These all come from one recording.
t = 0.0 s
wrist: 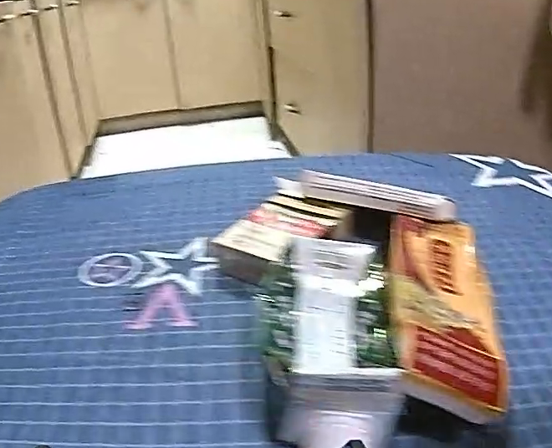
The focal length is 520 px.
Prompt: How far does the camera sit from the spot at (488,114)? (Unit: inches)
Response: The spot at (488,114) sits about 40.9 in away.

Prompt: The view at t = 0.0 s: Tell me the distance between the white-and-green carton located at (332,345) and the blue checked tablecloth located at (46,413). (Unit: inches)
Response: approx 5.7 in

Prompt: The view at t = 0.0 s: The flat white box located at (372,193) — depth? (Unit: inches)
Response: Around 13.4 in.

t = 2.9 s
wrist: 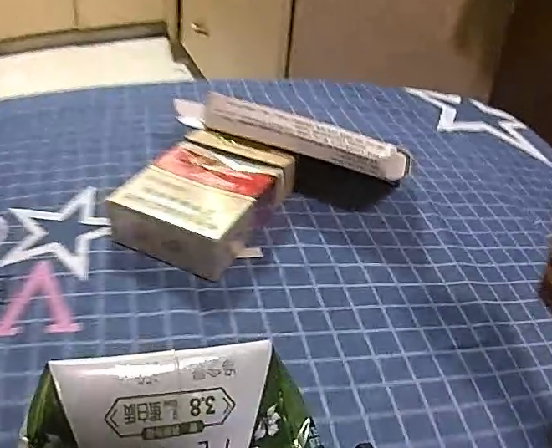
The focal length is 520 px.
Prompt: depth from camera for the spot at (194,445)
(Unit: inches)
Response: I'd estimate 3.5 in.

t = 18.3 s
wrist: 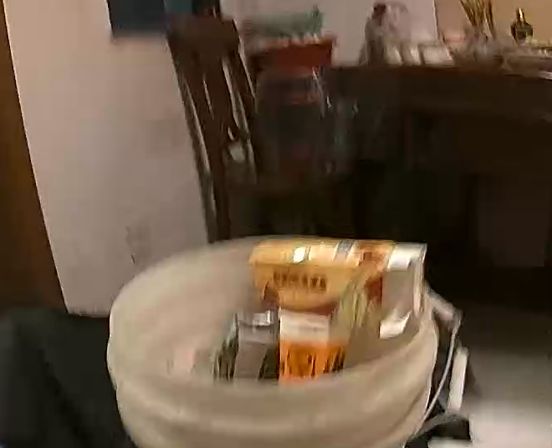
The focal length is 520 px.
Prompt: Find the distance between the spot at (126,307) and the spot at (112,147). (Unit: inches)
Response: Just about 37.3 in.

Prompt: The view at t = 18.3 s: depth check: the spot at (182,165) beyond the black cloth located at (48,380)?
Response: yes

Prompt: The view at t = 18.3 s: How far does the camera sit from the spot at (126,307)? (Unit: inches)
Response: 15.4 in.

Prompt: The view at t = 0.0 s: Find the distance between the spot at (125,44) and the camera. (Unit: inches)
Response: Maybe 87.8 in.

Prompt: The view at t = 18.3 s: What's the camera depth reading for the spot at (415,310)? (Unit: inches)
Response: It's about 15.0 in away.

